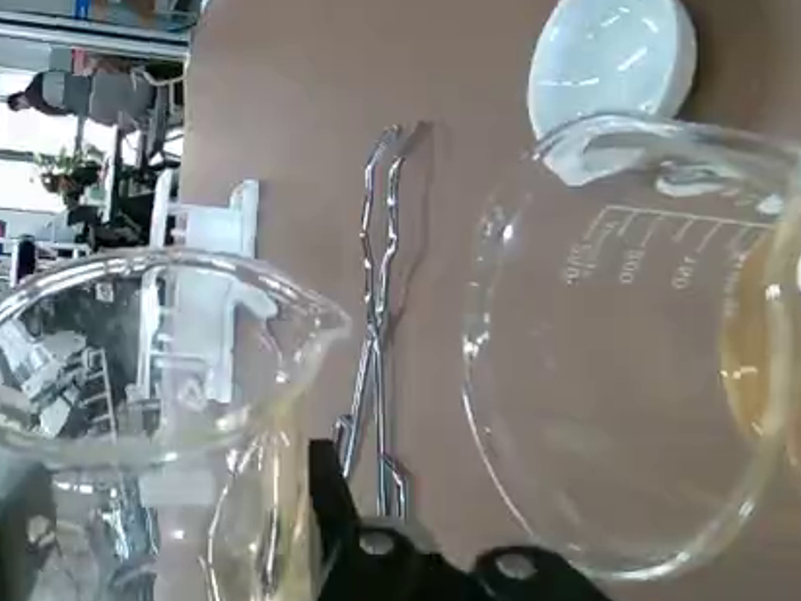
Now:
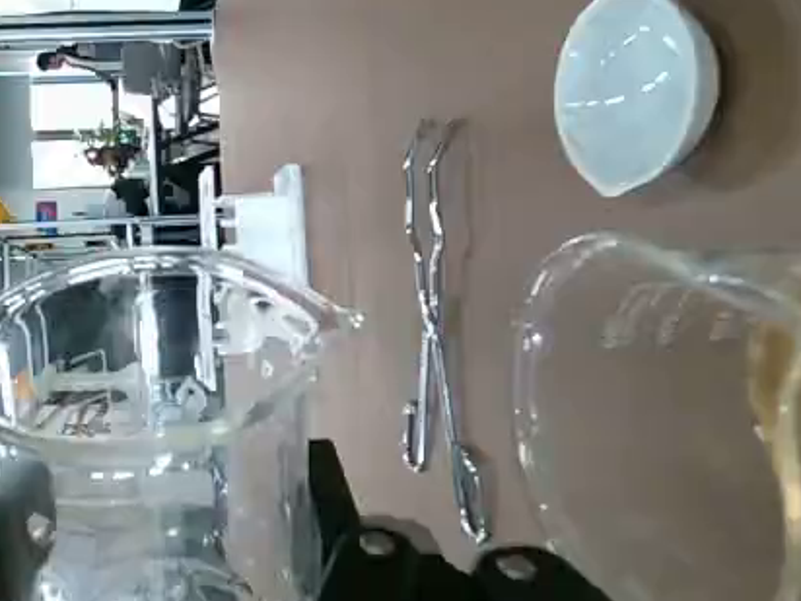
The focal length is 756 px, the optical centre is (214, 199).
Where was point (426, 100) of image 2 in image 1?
[395, 108]
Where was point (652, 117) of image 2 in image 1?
[625, 95]
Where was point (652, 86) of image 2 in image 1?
[627, 66]
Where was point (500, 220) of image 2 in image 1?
[456, 223]
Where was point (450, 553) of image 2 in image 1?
hidden
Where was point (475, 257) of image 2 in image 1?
[426, 263]
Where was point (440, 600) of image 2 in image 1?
on the gripper
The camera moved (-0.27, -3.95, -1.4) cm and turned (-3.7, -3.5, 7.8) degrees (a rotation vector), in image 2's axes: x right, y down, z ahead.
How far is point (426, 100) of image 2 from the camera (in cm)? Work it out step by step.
In image 1: (395, 108)
Lens distortion: small
Without the rotation = (395, 108) rotated by (3.7, 3.5, -7.8) degrees = (429, 29)
Disparity in y = 29 − 100 = -71 px
Pixels from centre = 29 − 199 = -170 px
Depth = (focal length × move down − pixels from centre × move ahead) / disparity = (756 × (-3.95) − (-170) × (-1.4)) / (-71) = (-2986.2 − 238) / (-71) = -3224.2 / (-71) = 45.4 cm
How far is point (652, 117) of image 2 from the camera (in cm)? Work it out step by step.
In image 1: (625, 95)
Lens distortion: small
Without the rotation = (625, 95) rotated by (3.7, 3.5, -7.8) degrees = (671, -21)
Disparity in y = -21 − 117 = -138 px
Pixels from centre = -21 − 199 = -220 px
Depth = (focal length × move down − pixels from centre × move ahead) / disparity = (756 × (-3.95) − (-220) × (-1.4)) / (-138) = (-2986.2 − 308) / (-138) = -3294.2 / (-138) = 23.9 cm
